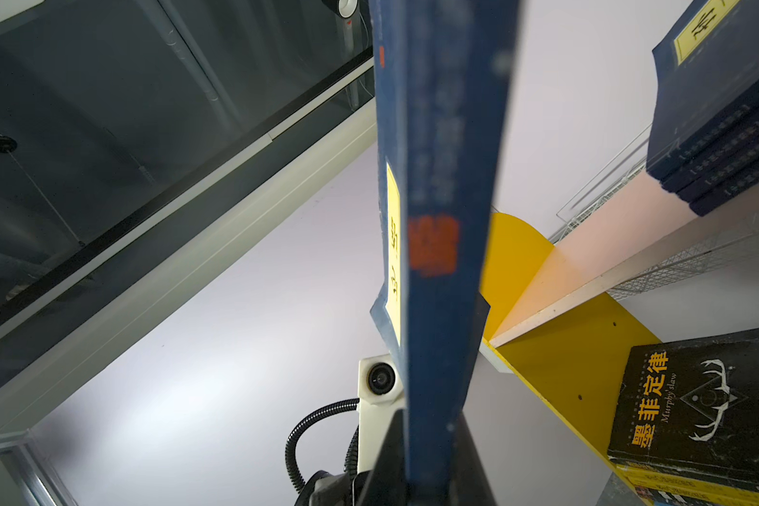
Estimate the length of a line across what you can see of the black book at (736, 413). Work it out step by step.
Real span ≈ 14.7 cm
Endpoints: (722, 484), (753, 329)
Span in the image = sqrt((753 - 722)^2 + (484 - 329)^2) = 158 px
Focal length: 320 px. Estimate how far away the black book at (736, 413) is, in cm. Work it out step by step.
Depth = focal length * real span / span in the image = 320 * 14.7 / 158 = 29.8 cm
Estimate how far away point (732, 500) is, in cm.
29.0
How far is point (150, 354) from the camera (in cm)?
71.1
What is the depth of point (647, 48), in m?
0.420
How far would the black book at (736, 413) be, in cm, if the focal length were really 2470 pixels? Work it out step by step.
Depth = focal length * real span / span in the image = 2470 * 14.7 / 158 = 229.8 cm
